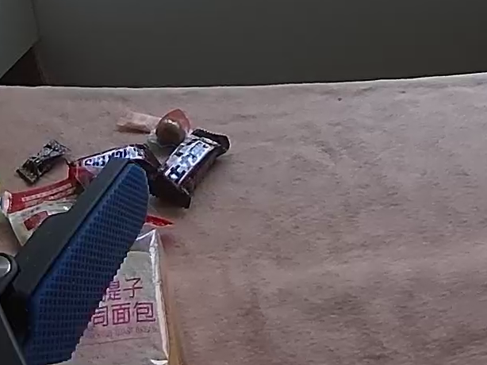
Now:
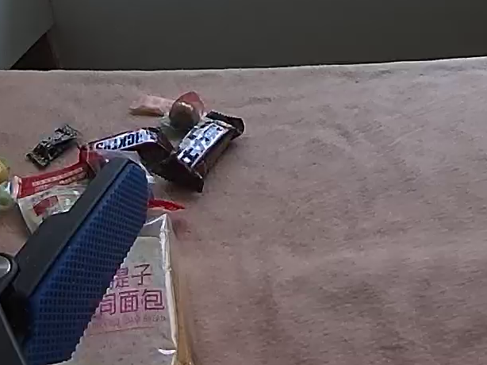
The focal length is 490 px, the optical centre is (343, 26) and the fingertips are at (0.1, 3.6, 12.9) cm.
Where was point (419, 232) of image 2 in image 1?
[401, 245]
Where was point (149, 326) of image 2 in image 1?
[140, 338]
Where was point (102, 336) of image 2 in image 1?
[96, 346]
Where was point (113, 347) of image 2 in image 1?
[106, 357]
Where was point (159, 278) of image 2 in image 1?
[149, 291]
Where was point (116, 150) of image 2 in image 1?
[106, 164]
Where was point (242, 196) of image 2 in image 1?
[228, 211]
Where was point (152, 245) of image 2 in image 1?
[142, 259]
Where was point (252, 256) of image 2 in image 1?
[239, 269]
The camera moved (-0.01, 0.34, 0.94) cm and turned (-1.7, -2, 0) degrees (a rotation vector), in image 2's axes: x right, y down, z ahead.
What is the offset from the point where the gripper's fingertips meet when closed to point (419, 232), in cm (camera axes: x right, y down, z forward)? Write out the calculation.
In image 1: (401, 245)
Lens distortion: too large to triangulate
Depth by eye ≈ 28.5 cm
Right of the camera ≈ 4.7 cm
Down from the camera ≈ 12.9 cm
Offset = (right, down, depth) − fingertips = (4.7, 12.9, 28.5) − (0.1, 3.6, 12.9) = (4.6, 9.3, 15.6) cm
Between the fingers? no
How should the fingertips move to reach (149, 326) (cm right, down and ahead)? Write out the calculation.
In image 1: (140, 338)
Lens distortion: too large to triangulate
Depth by eye ≈ 18.5 cm
Right of the camera ≈ -9.2 cm
Down from the camera ≈ 14.2 cm
Offset = (right, down, depth) − fingertips = (-9.2, 14.2, 18.5) − (0.1, 3.6, 12.9) = (-9.3, 10.6, 5.6) cm
Between the fingers? no
